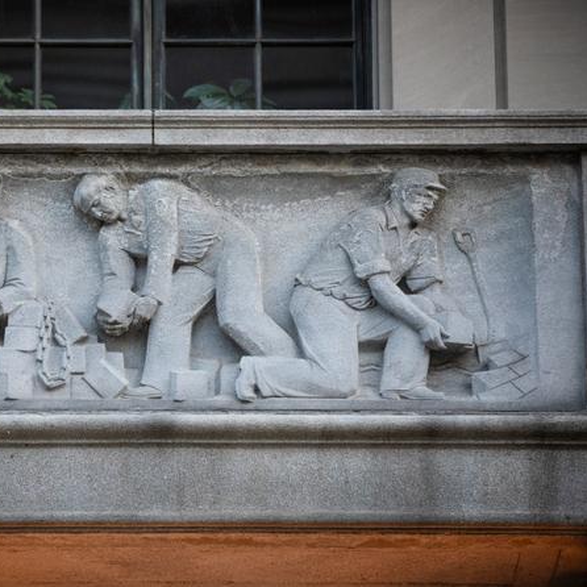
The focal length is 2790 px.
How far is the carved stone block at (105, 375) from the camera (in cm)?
1372.3
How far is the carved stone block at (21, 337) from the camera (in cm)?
1376.5
